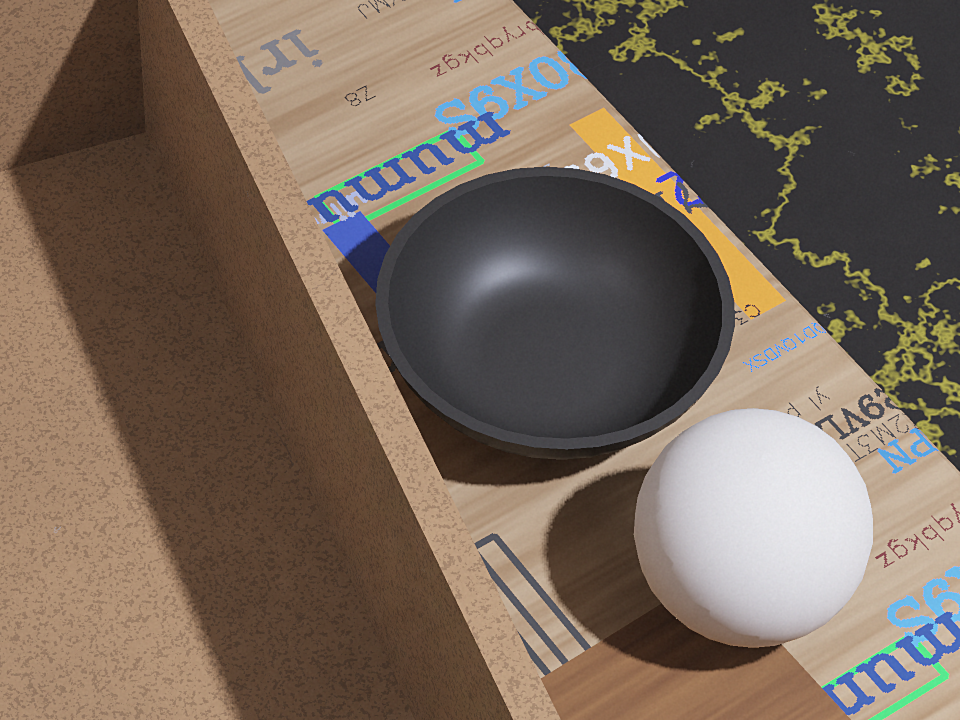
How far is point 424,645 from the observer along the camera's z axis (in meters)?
0.634

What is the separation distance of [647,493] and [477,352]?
79 millimetres

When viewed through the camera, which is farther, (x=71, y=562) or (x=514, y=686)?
(x=71, y=562)

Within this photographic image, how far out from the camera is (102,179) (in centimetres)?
75.3

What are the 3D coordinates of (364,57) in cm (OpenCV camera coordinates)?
(-3.0, -7.9, 78.7)

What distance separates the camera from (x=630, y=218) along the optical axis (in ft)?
2.402

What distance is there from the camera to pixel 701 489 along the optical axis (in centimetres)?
64.8

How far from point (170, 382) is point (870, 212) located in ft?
3.963

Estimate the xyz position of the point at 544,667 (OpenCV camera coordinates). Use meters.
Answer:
(0.014, 0.069, 0.676)

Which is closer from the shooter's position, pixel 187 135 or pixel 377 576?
pixel 377 576

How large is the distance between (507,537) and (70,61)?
16.0 centimetres

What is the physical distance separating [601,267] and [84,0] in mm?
141

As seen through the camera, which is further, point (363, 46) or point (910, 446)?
point (363, 46)

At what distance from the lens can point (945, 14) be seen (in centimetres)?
198.5

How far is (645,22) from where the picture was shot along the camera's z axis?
1.968 meters

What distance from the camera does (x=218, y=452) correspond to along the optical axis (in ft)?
2.310

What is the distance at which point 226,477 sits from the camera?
0.700 meters
